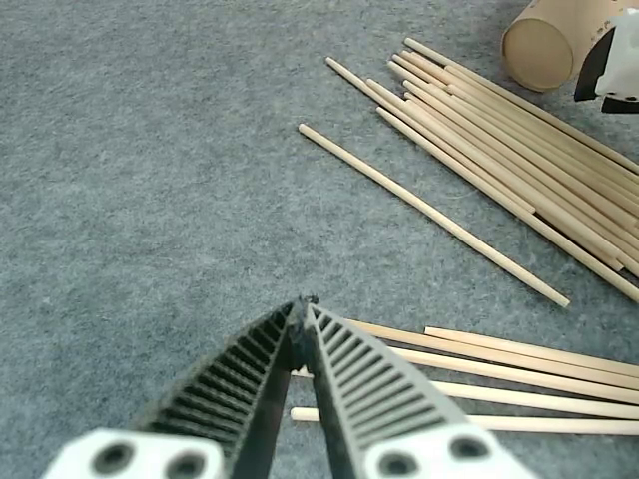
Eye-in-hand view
From the look of it, the spot at (27, 132) is 33 cm from the camera.
Seen from the camera, the spot at (310, 449) lies at a depth of 20 cm.
The spot at (52, 175) has a depth from the camera of 31 cm.
The picture puts the spot at (414, 21) at a depth of 38 cm.
